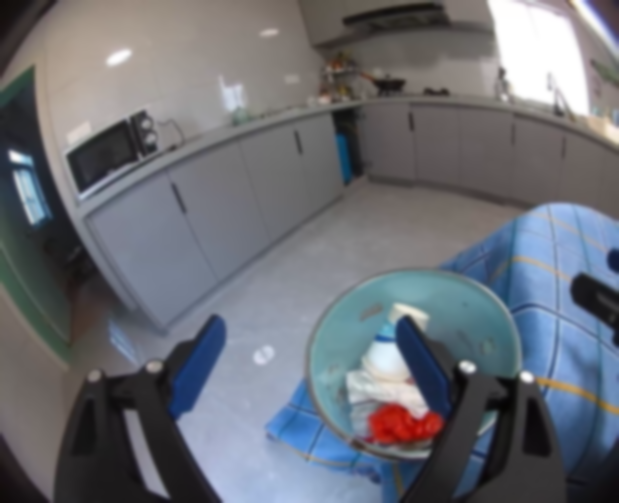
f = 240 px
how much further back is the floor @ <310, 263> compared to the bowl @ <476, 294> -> Approximately 1.083 m.
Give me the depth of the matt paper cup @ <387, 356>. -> Approximately 0.260 m.
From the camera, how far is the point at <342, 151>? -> Approximately 1.825 m.
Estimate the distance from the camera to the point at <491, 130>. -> Approximately 1.127 m.
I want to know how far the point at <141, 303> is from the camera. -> Approximately 0.879 m.
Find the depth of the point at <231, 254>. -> Approximately 1.219 m.
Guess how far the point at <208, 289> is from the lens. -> Approximately 1.164 m.
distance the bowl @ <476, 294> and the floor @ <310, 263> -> Approximately 1.101 m.
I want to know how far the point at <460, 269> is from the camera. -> Approximately 0.388 m.
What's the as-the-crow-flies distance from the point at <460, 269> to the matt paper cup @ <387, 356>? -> Approximately 0.249 m.
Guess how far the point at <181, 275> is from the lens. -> Approximately 1.018 m.
